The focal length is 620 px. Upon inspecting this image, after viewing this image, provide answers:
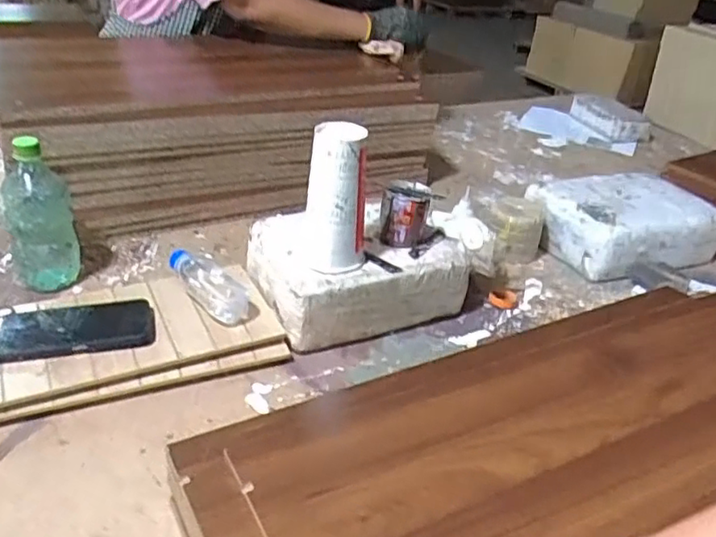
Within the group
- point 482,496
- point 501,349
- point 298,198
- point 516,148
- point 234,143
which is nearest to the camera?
point 482,496

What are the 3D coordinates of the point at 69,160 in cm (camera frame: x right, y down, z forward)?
(-42.8, -16.1, 92.2)

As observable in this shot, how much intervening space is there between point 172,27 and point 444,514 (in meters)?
1.195

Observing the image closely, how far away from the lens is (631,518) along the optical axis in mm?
496

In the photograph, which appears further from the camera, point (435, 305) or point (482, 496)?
point (435, 305)

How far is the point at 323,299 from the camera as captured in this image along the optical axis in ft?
2.504

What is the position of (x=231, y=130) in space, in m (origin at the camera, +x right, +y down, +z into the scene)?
(-0.206, -0.225, 1.008)

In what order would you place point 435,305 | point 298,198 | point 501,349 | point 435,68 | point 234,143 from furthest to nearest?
point 435,68, point 298,198, point 234,143, point 435,305, point 501,349

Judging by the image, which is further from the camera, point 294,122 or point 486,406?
point 294,122

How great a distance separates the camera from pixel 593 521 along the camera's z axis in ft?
1.603

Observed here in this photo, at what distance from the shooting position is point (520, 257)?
1076 millimetres

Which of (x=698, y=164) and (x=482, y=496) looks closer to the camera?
(x=482, y=496)

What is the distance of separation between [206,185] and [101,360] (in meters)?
0.426

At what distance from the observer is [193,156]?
39.83 inches

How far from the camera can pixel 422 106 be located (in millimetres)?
1158

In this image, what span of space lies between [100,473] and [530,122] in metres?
1.423

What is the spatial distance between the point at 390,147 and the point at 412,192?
0.372 metres

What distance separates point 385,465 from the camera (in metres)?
0.534

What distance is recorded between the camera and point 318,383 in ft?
2.505

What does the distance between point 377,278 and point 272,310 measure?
0.495 ft

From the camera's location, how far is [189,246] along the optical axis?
102.6 centimetres

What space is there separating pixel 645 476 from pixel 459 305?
387mm

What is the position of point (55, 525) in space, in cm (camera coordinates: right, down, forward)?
(-27.0, 22.9, 55.3)
